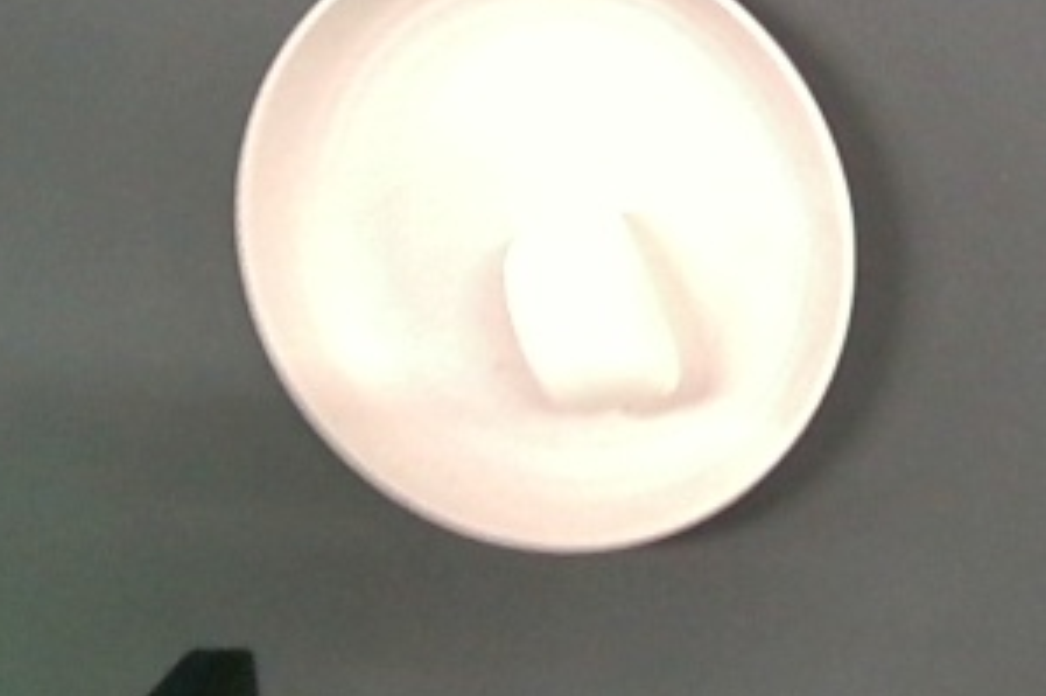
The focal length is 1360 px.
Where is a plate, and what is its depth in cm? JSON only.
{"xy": [397, 110], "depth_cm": 42.2}
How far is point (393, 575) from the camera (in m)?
0.47
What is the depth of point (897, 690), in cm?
44.6
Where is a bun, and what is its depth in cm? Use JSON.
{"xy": [596, 316], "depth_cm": 42.1}
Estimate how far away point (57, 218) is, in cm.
47.0
